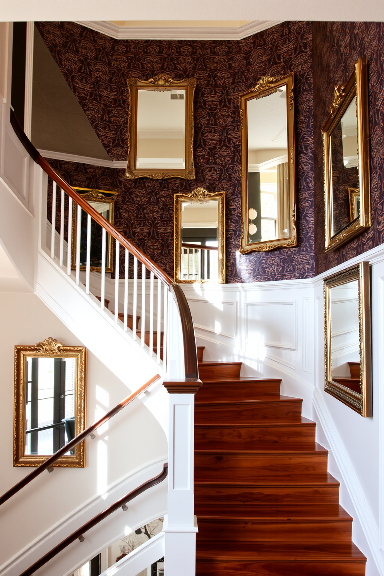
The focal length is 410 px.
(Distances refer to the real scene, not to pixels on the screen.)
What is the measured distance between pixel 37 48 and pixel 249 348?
13.0 feet

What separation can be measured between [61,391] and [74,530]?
1397 millimetres

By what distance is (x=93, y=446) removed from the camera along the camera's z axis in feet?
14.0

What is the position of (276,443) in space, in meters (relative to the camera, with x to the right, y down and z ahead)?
(0.67, 1.22, 3.20)

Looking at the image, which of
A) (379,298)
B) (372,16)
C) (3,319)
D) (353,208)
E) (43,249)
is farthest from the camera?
(3,319)

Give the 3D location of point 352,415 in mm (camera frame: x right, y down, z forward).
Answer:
(998, 794, 2527)

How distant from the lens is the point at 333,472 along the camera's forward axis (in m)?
2.91

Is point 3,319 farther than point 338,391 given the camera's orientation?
Yes

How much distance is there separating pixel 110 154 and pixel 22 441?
3327 millimetres

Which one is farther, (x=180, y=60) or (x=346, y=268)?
(x=180, y=60)

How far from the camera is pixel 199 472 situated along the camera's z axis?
3.00m

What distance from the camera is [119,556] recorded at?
16.7 ft

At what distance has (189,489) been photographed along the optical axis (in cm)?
221

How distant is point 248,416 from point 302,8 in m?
2.94

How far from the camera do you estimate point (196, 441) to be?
3.19 metres

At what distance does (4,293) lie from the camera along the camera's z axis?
4312 millimetres

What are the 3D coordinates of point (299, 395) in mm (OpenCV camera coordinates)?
(964, 957, 3631)

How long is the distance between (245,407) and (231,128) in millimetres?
3077

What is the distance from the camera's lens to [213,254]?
4.59 m

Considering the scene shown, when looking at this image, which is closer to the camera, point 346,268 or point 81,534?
point 346,268

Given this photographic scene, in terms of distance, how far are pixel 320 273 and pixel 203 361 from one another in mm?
1577

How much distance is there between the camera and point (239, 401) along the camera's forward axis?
11.2 feet

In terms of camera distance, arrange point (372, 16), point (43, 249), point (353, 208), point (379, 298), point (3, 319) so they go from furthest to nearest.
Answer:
1. point (3, 319)
2. point (43, 249)
3. point (353, 208)
4. point (379, 298)
5. point (372, 16)
